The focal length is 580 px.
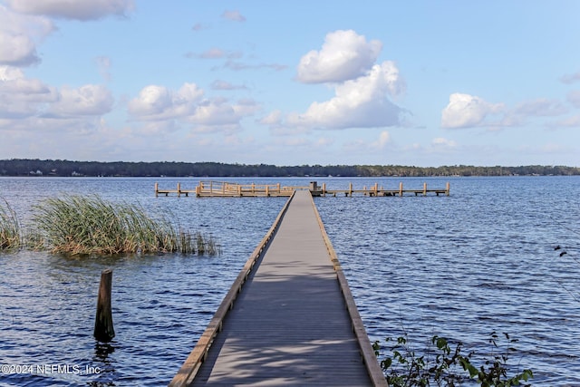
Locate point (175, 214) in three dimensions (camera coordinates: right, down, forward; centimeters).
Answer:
(-884, 161, 4456)

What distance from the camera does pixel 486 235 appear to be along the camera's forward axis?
33000 mm

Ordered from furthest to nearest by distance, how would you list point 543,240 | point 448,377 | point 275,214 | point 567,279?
point 275,214 → point 543,240 → point 567,279 → point 448,377

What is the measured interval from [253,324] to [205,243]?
1649 cm

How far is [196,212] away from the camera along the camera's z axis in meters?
46.9

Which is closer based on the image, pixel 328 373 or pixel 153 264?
pixel 328 373

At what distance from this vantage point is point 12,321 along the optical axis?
13.4m

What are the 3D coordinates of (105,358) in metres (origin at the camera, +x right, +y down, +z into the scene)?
(-3.52, 3.14, 11.02)

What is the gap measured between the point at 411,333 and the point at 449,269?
886 cm

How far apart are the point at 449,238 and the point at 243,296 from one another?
21429 mm

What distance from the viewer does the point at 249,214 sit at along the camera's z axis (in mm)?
45375

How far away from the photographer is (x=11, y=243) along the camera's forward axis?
76.3ft

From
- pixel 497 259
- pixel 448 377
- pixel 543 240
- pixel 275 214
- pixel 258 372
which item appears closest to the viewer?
pixel 258 372

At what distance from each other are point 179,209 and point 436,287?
3505cm

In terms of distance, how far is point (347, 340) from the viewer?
8688 mm

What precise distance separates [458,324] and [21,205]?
173 ft

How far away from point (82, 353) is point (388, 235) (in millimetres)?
22805

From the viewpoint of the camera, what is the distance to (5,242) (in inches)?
916

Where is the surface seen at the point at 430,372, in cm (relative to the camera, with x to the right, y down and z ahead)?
(234, 298, 961)

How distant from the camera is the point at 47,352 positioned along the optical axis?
37.1ft

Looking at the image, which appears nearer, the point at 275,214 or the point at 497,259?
the point at 497,259

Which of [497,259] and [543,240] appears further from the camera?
[543,240]

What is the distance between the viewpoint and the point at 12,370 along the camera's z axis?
10.4 m
